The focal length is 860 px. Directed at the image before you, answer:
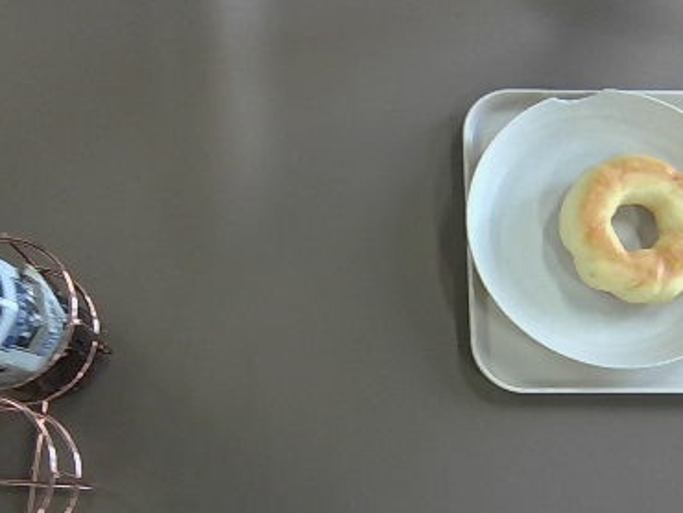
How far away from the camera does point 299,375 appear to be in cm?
57.3

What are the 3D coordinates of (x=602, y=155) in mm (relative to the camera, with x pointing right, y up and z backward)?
(186, 71, -631)

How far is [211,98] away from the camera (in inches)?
24.75

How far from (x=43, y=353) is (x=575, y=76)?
0.43 m

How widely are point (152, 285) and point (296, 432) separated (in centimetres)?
14.1

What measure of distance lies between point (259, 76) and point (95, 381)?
0.25 metres

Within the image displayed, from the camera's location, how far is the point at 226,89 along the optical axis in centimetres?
63.1

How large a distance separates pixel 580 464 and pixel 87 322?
0.34m

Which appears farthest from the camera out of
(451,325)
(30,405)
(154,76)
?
(154,76)

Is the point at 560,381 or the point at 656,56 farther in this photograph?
the point at 656,56

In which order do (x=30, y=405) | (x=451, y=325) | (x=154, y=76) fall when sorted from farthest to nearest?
(x=154, y=76), (x=451, y=325), (x=30, y=405)

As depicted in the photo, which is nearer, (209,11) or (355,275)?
(355,275)

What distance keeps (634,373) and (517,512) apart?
12.3 centimetres

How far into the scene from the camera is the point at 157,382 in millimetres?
564

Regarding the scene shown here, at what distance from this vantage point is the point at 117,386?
1.841 ft

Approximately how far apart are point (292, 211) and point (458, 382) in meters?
0.17

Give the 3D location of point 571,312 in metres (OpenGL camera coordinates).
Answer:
(0.156, -0.039, -0.595)

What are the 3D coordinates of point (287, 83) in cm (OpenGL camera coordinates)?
(-4.0, 12.6, -63.6)

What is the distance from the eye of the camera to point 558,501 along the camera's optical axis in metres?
0.56

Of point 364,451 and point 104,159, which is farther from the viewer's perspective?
point 104,159

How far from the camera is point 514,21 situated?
0.67m

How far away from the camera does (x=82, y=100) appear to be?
2.036 ft

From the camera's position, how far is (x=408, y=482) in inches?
21.93
